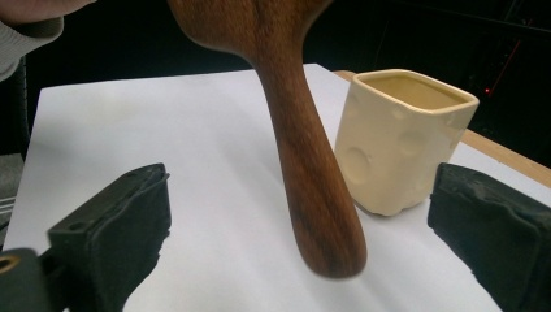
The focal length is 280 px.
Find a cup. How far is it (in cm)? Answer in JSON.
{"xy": [408, 113], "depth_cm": 19.6}
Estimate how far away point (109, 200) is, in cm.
6.8
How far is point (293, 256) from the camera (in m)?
0.218
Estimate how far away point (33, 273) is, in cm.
5.1
